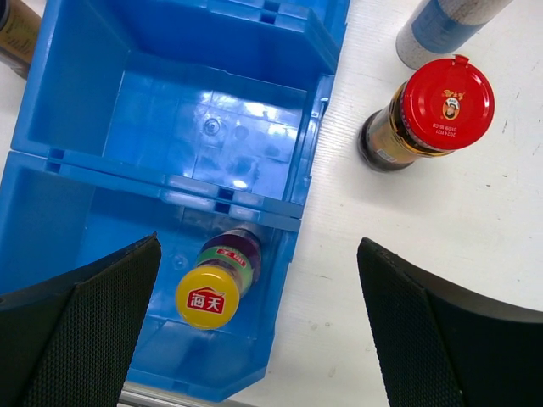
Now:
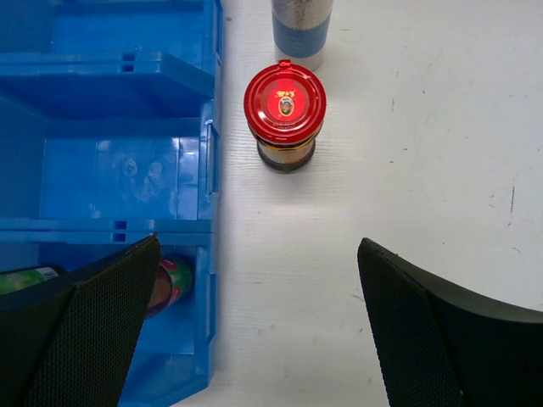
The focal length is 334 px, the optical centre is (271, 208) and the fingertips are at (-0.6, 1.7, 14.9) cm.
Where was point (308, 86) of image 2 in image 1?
[480, 93]
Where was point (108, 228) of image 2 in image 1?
[209, 194]
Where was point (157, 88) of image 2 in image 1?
[285, 49]
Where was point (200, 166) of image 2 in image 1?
[303, 145]
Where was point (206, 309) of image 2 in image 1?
[278, 296]
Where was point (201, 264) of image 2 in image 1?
[284, 250]
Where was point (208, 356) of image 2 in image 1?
[271, 345]
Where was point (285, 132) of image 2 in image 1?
[443, 138]
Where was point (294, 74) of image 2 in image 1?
[468, 75]
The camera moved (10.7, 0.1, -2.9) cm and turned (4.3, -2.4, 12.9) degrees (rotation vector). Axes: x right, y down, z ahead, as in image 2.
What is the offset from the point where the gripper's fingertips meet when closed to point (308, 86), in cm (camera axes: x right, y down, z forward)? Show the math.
Match in image 1: (480, 93)
Lens distortion: small
Corrected for the turn = (480, 93) rotated by (-4.3, 2.4, -12.9) degrees = (465, 73)
Disparity in x = 465 - 308 = 157 px
Pixels from centre = 465 - 271 = 194 px
Depth = (focal length * move right - pixels from centre * move ahead) / disparity = (334 * 10.7 - 194 * (-2.9)) / 157 = (3573.8 - (-562.6)) / 157 = 4136.4 / 157 = 26.3 cm
Right of the camera = (x - centre x) * depth / focal length = (308 - 271) * 26.3 / 334 = 2.9 cm
Down from the camera = (y - centre y) * depth / focal length = (86 - 208) * 26.3 / 334 = -9.6 cm
Offset = (right, down, depth) - fingertips = (2.9, -9.6, 26.3) - (-0.6, 1.7, 14.9) = (3.5, -11.3, 11.4) cm
Between the fingers? no
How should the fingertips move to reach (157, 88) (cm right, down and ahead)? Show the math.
Match in image 1: (285, 49)
Lens distortion: small
Corrected for the turn = (285, 49) rotated by (-4.3, 2.4, -12.9) degrees = (266, 78)
Disparity in x = 266 - 157 = 109 px
Pixels from centre = 266 - 271 = -5 px
Depth = (focal length * move right - pixels from centre * move ahead) / disparity = (334 * 10.7 - (-5) * (-2.9)) / 109 = (3573.8 - 14.5) / 109 = 3559.3 / 109 = 32.7 cm
Right of the camera: about -11.3 cm
Down from the camera: about -11.9 cm
Offset = (right, down, depth) - fingertips = (-11.3, -11.9, 32.7) - (-0.6, 1.7, 14.9) = (-10.7, -13.6, 17.8) cm
Between the fingers? no
